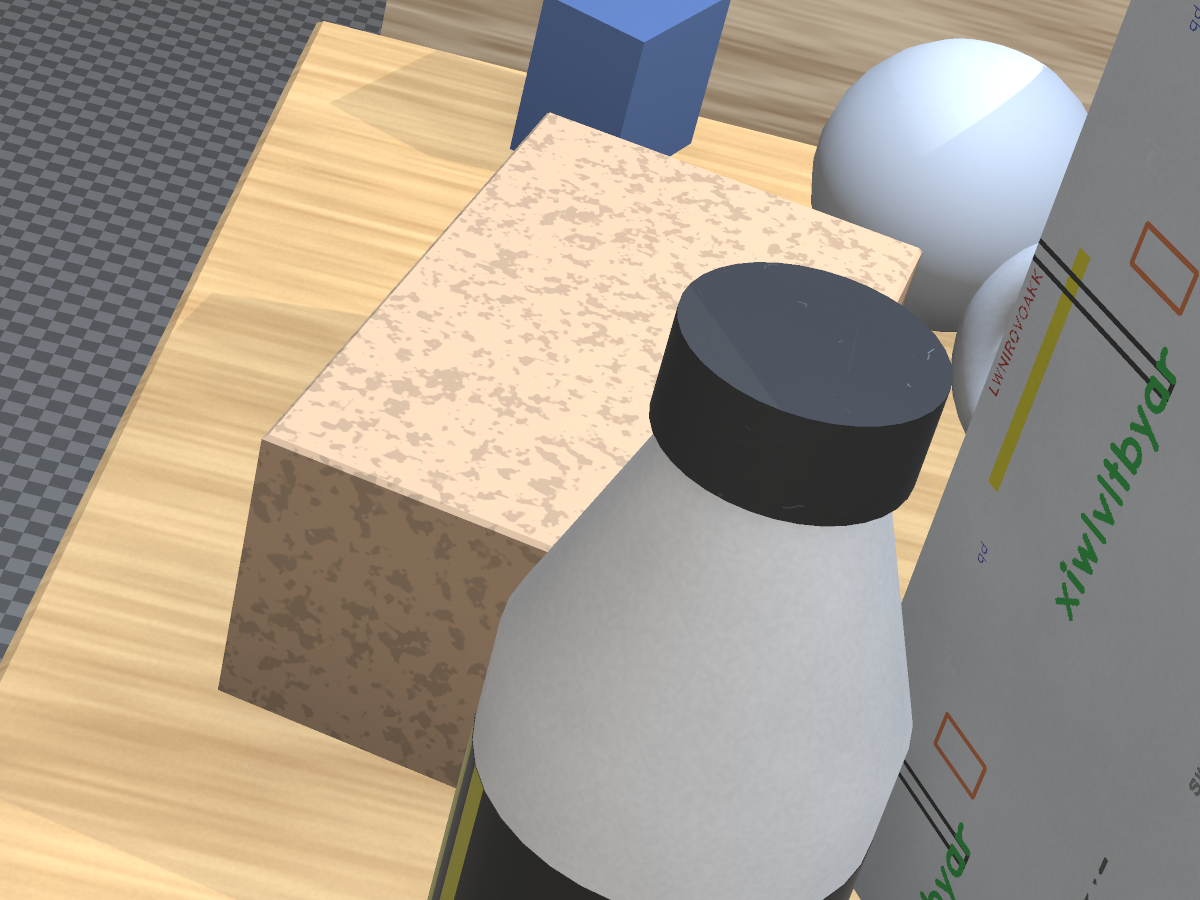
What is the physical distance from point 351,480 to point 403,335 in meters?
0.04

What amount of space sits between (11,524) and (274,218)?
1.23 m

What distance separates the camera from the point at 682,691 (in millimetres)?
261

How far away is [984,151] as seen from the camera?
52.8 centimetres

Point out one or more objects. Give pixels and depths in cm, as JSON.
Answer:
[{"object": "ball", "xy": [949, 162], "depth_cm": 52.8}]

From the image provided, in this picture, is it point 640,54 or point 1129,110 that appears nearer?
point 1129,110

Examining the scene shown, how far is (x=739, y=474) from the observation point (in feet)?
0.82

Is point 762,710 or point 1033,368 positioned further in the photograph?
point 1033,368

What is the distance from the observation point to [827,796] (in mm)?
268

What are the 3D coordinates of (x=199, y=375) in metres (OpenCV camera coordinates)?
(-0.081, -0.015, 0.495)

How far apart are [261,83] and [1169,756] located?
2.06 m

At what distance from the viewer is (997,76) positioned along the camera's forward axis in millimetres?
536

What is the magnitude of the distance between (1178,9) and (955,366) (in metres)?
0.17

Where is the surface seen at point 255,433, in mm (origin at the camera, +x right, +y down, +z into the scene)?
(-68, -3, 483)

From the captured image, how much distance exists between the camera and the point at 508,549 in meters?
0.39

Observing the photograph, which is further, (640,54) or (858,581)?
(640,54)

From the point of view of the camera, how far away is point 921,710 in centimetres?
39.3

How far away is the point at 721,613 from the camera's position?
259 millimetres
